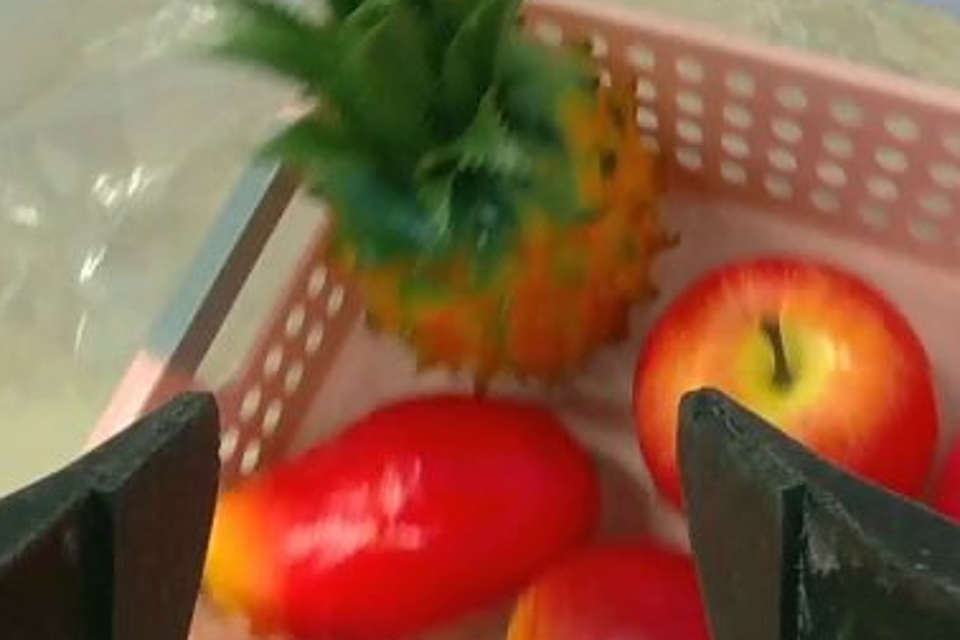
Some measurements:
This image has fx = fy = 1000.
In a y-up frame laid over the photo, is the y component of the offset vector from the red round fruit at (796,339) toward the pineapple positive or negative? Answer: Positive
If the image were spun half a turn in its own plane, would the red round fruit at (796,339) lie to the right or left of the pineapple? Answer: Left
Poking the red round fruit at (796,339) so it drifts toward the pineapple: right or left side, as the camera sees it? Answer: Right
